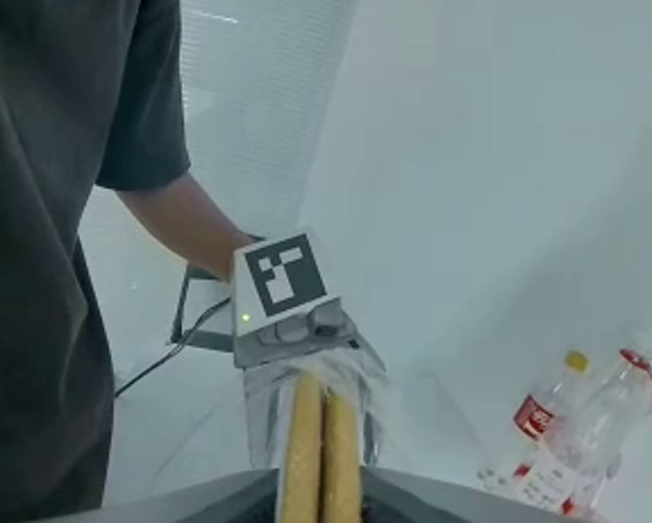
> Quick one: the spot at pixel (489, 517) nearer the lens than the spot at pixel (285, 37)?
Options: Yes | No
Yes
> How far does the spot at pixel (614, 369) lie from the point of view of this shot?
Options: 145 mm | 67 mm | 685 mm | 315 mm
315 mm
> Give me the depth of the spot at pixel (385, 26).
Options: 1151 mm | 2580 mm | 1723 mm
1151 mm
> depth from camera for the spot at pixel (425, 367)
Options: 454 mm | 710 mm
710 mm
